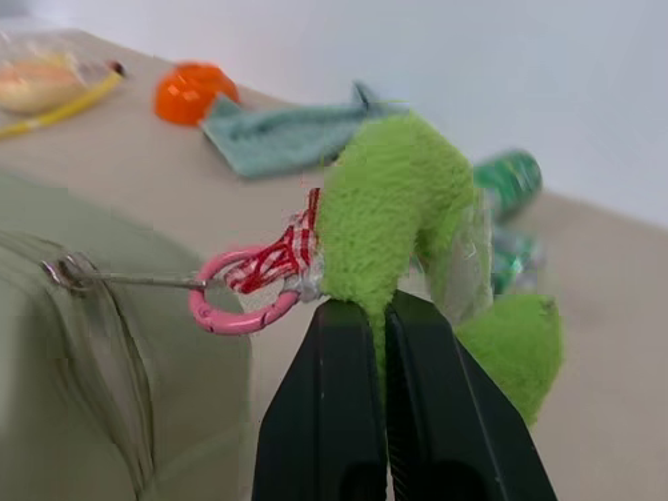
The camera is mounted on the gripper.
Input: Estimate the distance from the camera to the spot at (40, 279).
Output: 0.127 meters
Input: Which sits closer to the camera, the green plush keychain @ (398, 219) or the spot at (334, 403), in this frame?
Output: the spot at (334, 403)
Input: Distance of the spot at (235, 135) relative to the green plush keychain @ (398, 219)?
Output: 0.500 meters
